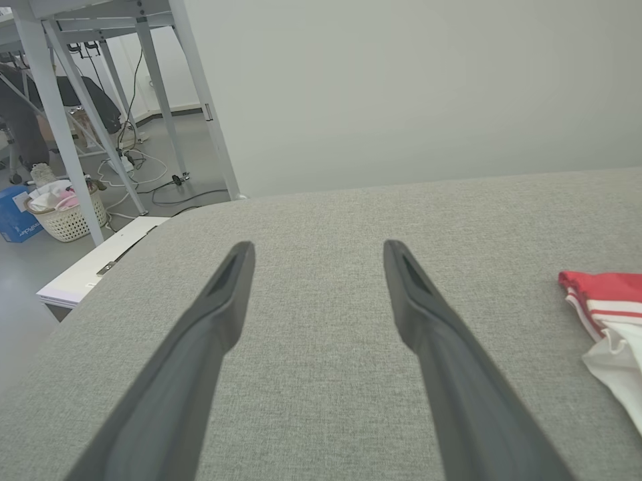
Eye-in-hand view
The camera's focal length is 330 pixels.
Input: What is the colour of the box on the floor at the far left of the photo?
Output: Blue.
Input: Estimate the distance from the camera to the basket located at column 68, row 214.
Output: The basket located at column 68, row 214 sits about 46.6 inches away.
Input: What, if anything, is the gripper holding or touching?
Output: The gripper is not holding anything, as the space between its two open fingers is empty.
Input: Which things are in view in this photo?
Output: The photo shows two gripper fingers, a grey fabric-like surface, a piece of fabric, a pale panel, metal table legs, cables, a basket with items in it, a box and part of a person.
Input: What's the depth of point column 23, row 345 in this frame?
Output: Depth: 34.9 inches.
